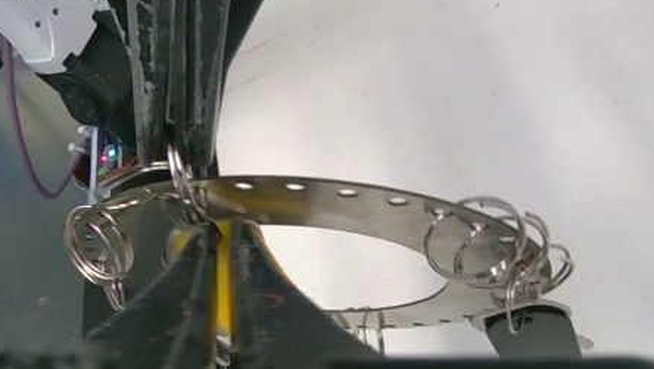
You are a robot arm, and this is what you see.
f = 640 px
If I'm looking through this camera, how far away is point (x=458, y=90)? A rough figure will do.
The distance between the lens and point (x=458, y=90) is 21 inches.
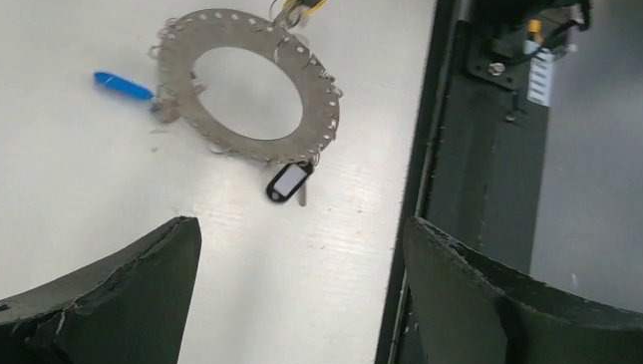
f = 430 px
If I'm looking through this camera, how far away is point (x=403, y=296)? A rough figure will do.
The distance between the lens and point (x=403, y=296) is 16 inches.
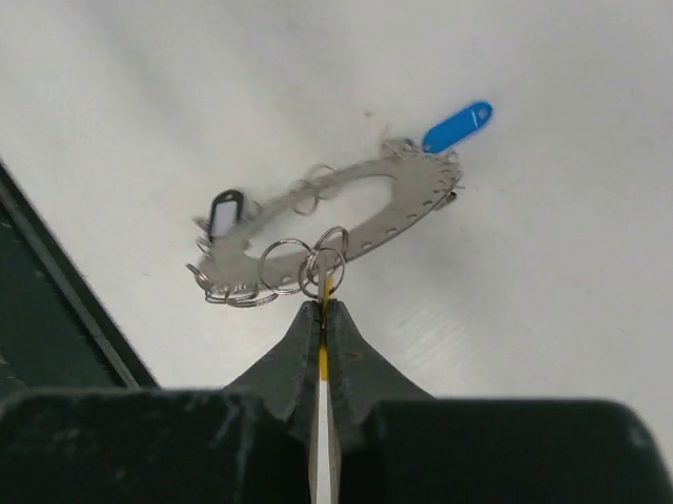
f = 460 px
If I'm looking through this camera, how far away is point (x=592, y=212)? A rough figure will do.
The distance between the lens and point (x=592, y=212) is 12 inches.
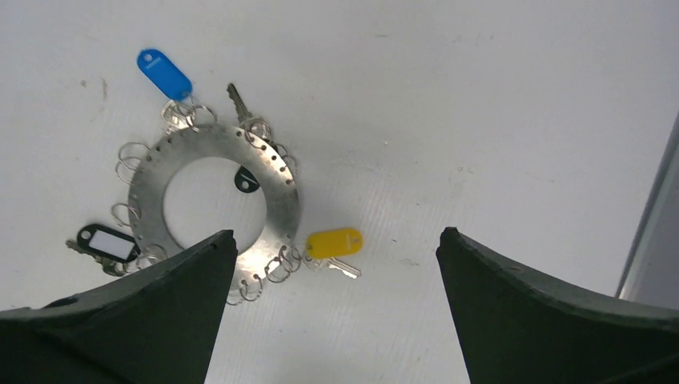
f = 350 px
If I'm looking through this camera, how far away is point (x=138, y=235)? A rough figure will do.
The distance between the lens and point (x=138, y=235) is 11 inches.
